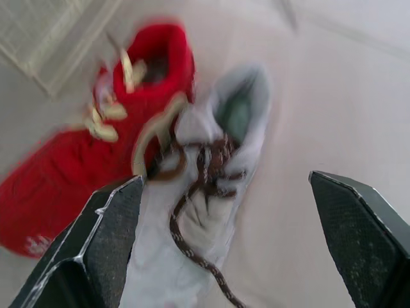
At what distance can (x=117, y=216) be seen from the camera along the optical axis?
7.7 centimetres

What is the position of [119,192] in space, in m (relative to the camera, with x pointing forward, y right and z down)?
(0.081, -0.027, 0.012)

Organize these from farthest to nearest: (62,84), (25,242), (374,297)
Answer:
(62,84), (25,242), (374,297)

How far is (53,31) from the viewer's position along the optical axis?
213 millimetres

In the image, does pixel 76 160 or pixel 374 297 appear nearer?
pixel 374 297

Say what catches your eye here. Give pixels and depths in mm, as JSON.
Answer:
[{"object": "small white shoe", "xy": [249, 160], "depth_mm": 154}]

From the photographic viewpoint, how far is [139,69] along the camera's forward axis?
157 millimetres

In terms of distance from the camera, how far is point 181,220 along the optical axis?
157 mm

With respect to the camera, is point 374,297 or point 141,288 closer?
point 374,297

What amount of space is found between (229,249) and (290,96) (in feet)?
0.456

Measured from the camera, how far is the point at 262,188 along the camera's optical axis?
19.3 cm

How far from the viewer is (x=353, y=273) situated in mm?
73

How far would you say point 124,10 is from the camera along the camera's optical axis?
22.7 centimetres

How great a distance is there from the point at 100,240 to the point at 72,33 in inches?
8.43

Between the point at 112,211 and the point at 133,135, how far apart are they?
0.083m

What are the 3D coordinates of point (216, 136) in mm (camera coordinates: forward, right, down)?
(151, 7, -12)

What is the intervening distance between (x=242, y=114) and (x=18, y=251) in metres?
0.158

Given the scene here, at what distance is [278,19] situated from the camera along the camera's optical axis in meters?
0.247
